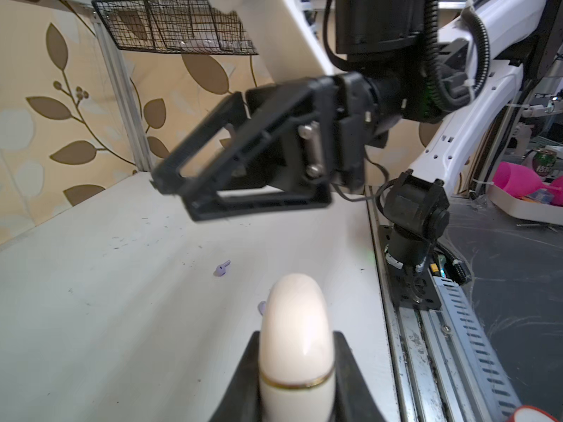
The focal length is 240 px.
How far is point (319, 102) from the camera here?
11.7 cm

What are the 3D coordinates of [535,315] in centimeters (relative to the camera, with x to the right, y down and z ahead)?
(37.3, 14.3, 31.7)

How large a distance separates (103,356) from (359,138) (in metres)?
0.372

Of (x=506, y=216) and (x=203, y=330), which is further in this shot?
(x=506, y=216)

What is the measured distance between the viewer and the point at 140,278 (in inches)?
16.02

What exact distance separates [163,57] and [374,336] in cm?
79.9

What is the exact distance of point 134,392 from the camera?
0.879 ft

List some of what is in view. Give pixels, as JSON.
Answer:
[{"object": "cream oval charging case", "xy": [296, 321]}]

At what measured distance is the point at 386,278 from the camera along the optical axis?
38.7 centimetres

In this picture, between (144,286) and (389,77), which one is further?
(144,286)

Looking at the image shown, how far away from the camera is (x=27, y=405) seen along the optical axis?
26.5 cm

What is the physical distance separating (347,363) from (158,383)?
11.38 inches

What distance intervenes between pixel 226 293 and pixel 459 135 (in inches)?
16.08

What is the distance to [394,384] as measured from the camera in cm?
26.0

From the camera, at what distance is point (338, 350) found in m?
0.079

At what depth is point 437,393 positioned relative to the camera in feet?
0.826

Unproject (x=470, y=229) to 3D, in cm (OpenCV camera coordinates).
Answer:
(42.1, 3.8, 49.5)

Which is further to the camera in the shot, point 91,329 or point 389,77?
point 91,329
